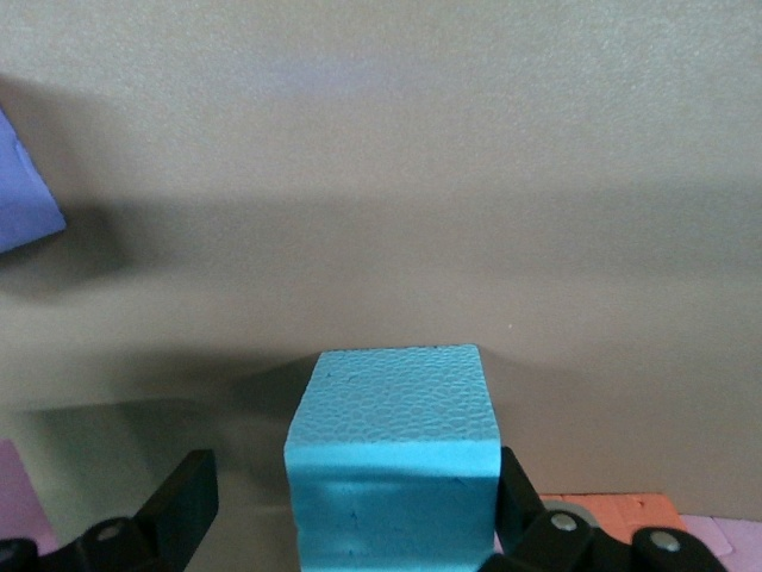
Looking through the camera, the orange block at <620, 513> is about 18 centimeters away.
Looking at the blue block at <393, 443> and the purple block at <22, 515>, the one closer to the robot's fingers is the blue block.
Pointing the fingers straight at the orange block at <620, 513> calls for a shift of 10 centimeters right and 3 centimeters down.
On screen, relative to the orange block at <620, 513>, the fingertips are higher.
